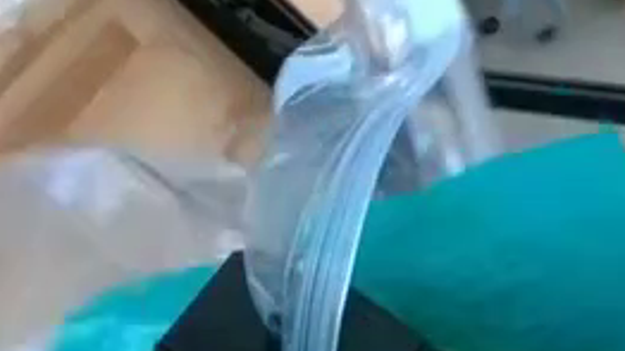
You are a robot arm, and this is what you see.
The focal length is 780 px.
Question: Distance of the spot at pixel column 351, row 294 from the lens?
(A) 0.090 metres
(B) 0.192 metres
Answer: (A)

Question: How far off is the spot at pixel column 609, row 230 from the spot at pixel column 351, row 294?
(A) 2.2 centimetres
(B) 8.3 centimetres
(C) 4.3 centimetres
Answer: (C)

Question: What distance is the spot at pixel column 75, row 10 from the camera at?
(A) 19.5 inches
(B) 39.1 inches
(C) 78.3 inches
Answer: (A)

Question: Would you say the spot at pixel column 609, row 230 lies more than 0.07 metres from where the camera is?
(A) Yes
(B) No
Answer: (A)

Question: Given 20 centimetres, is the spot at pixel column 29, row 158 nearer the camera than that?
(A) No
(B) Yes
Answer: (A)

